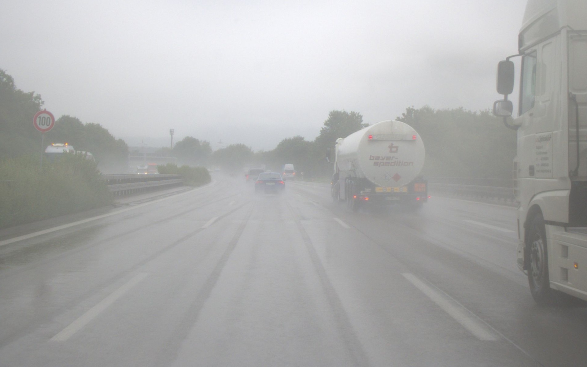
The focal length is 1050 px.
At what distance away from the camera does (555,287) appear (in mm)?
10975

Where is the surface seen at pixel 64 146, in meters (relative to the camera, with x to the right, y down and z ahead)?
(-7.78, -1.15, 35.94)

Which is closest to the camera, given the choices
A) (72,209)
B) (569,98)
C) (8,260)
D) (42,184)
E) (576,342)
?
(576,342)

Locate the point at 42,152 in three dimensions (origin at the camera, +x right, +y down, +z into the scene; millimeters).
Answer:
(-8514, -922, 35798)

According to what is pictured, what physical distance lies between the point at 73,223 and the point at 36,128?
3.45m

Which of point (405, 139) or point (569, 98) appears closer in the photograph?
point (569, 98)

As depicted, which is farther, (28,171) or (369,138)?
(369,138)

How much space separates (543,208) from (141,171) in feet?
84.8

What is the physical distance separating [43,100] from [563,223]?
27.3 m

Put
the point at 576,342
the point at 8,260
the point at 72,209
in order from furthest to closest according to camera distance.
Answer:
the point at 8,260
the point at 72,209
the point at 576,342

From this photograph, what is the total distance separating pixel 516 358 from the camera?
8496 mm

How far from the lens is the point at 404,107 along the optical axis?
118 ft

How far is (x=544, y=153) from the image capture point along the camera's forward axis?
1181cm

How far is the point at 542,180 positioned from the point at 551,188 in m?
0.22

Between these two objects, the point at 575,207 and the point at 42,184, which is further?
the point at 42,184

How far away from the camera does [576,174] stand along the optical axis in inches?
406

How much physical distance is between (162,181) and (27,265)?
5.37 m

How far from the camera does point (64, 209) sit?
102 feet

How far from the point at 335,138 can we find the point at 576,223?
25.9m

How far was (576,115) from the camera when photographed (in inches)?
407

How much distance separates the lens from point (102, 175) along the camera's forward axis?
40379 mm

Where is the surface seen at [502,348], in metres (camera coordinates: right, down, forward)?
(1.86, 1.47, 9.23)

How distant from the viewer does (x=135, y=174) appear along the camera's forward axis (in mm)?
36267
